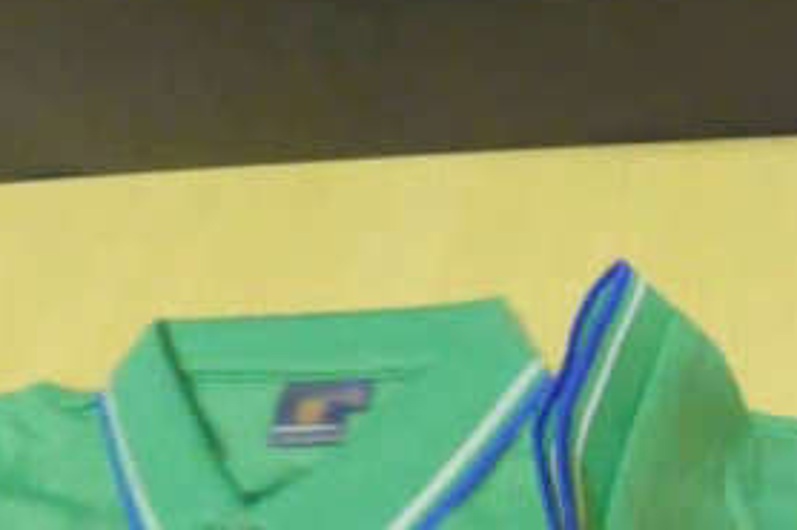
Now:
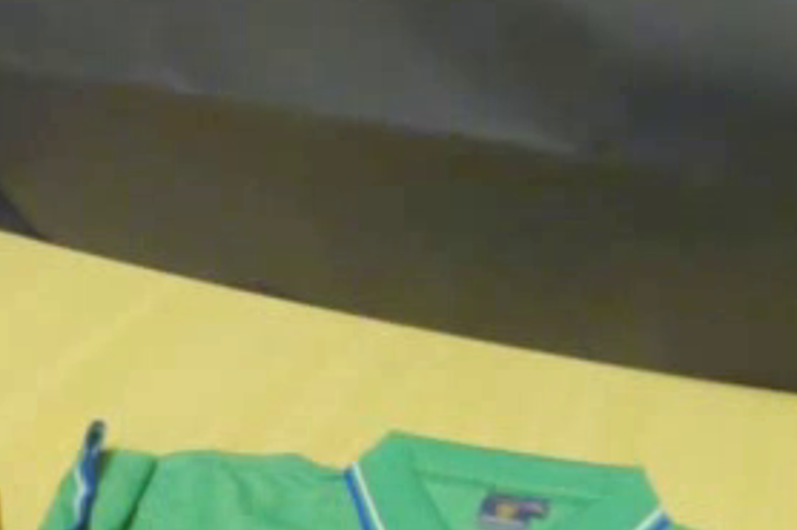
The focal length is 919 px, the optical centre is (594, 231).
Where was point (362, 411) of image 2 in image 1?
[135, 302]
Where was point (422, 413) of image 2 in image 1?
[208, 287]
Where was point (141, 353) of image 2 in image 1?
out of view
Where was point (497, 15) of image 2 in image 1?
out of view
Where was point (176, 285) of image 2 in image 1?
out of view
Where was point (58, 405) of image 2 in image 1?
out of view
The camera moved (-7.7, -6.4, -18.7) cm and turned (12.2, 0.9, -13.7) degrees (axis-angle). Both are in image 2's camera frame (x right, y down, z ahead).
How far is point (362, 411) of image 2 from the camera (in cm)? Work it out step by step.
Match in image 1: (135, 302)
Lens distortion: too large to triangulate
Estimated depth ≈ 55.0 cm
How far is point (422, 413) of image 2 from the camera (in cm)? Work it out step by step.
Match in image 1: (208, 287)
Lens distortion: too large to triangulate
Estimated depth ≈ 55.5 cm
